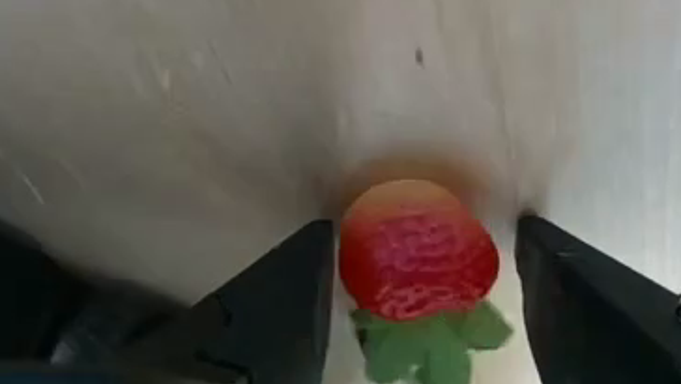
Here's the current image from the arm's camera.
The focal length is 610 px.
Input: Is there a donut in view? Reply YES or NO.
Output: NO
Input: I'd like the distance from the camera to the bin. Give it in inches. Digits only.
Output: no bin in view
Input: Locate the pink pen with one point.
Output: not visible
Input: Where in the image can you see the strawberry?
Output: (416, 250)
